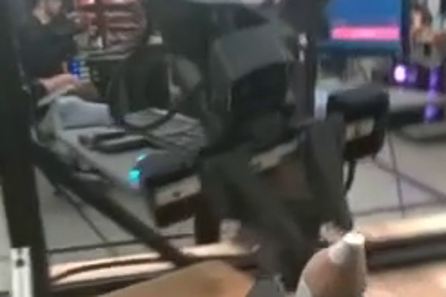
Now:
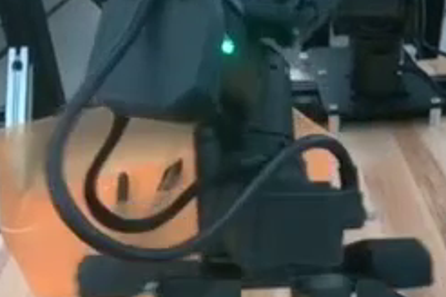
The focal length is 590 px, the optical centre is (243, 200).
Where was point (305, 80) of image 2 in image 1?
[241, 254]
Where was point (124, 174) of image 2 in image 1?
out of view
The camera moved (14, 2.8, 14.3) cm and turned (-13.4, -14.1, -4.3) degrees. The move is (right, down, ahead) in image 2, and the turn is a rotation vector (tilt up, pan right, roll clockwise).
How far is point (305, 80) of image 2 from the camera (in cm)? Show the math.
In image 1: (241, 254)
Lens distortion: small
Without the rotation = (241, 254) rotated by (13.4, 14.1, 4.3) degrees = (391, 120)
Disparity in x = 391 − 305 = 86 px
Pixels from centre = 391 − 243 = 148 px
Depth = (focal length × move right − pixels from centre × move ahead) / disparity = (590 × 14 − 148 × 14.3) / 86 = (8260 − 2116.4) / 86 = 6143.6 / 86 = 71.4 cm
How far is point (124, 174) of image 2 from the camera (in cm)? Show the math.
In image 1: out of view, so can't triangulate
Depth by eye ≈ 55.3 cm
